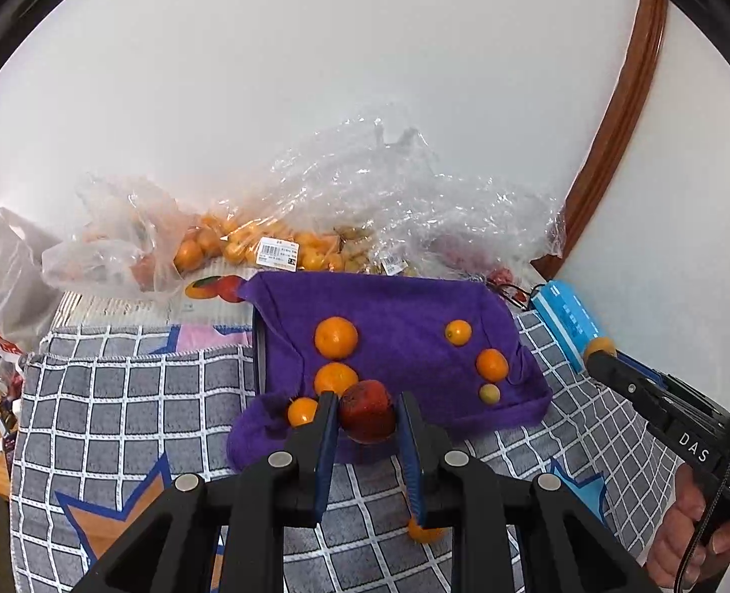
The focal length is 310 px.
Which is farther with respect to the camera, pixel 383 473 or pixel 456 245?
pixel 456 245

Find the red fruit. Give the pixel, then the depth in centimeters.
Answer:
(367, 410), 10.5 centimeters

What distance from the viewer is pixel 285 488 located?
0.065m

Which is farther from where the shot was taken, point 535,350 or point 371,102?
point 535,350

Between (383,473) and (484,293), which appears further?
(484,293)

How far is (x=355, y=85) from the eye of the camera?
35.7 centimetres

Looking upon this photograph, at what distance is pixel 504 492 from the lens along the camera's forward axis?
6.3 centimetres

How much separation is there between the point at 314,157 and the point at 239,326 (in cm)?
21.9

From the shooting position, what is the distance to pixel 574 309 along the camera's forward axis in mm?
422

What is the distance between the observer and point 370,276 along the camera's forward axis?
0.387m

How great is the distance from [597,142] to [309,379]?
75.9 cm

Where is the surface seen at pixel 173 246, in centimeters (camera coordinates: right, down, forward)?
(-21.2, -6.0, 29.6)

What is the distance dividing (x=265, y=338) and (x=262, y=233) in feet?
0.510

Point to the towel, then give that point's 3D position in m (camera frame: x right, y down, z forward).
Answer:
(397,305), at (0.042, 0.012, 0.402)

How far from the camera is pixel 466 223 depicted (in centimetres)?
40.0

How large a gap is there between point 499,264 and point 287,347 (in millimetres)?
403

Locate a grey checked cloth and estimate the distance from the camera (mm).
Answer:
(121, 405), 210 mm

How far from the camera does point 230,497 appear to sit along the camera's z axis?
2.41 inches

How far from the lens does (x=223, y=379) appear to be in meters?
0.262

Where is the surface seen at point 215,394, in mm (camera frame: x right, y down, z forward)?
(-137, 87, 249)
